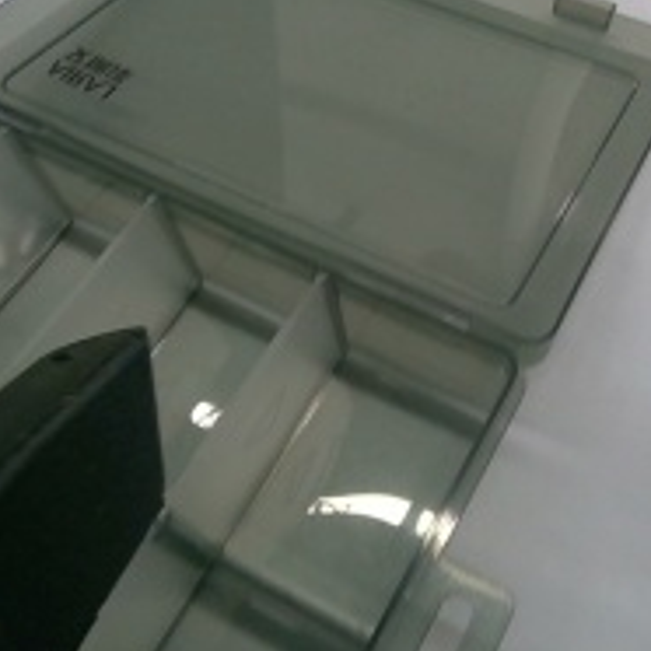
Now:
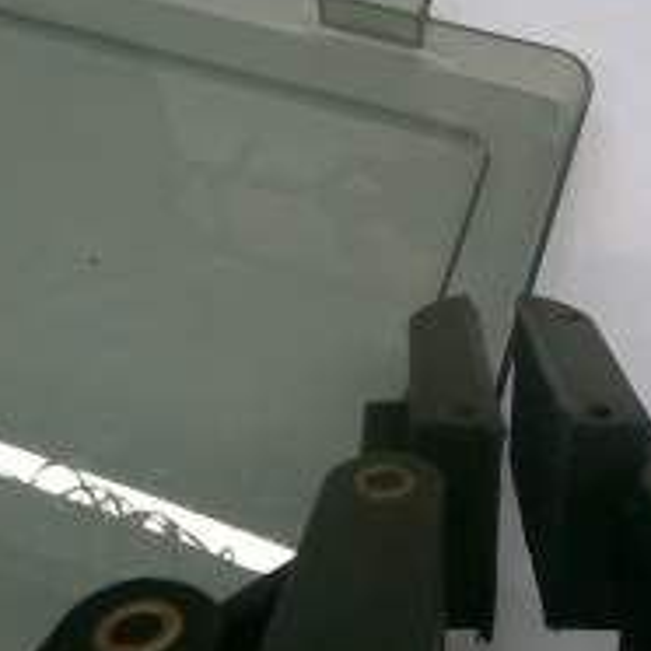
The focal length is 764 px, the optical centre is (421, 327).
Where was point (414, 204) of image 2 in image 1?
[594, 104]
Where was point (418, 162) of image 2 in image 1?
[598, 86]
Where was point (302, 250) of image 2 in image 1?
[531, 116]
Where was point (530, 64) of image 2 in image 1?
out of view
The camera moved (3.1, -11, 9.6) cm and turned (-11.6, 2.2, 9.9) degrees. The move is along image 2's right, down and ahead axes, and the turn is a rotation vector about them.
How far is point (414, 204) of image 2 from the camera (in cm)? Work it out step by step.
In image 1: (594, 104)
Lens distortion: small
Corrected for the turn = (594, 104) rotated by (11.6, -2.2, -9.9) degrees = (519, -101)
Shift in y = -101 − 204 = -305 px
Pixels from centre = -101 − 327 = -428 px
Depth = (focal length × move down − pixels from centre × move ahead) ÷ shift = (764 × (-11) − (-428) × 9.6) ÷ (-305) = (-8404 − (-4108.8)) ÷ (-305) = -4295.2 ÷ (-305) = 14.1 cm
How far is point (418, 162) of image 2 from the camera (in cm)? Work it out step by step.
In image 1: (598, 86)
Lens distortion: small
Corrected for the turn = (598, 86) rotated by (11.6, -2.2, -9.9) degrees = (521, -123)
Shift in y = -123 − 162 = -285 px
Pixels from centre = -123 − 327 = -450 px
Depth = (focal length × move down − pixels from centre × move ahead) ÷ shift = (764 × (-11) − (-450) × 9.6) ÷ (-285) = (-8404 − (-4320)) ÷ (-285) = -4084 ÷ (-285) = 14.3 cm
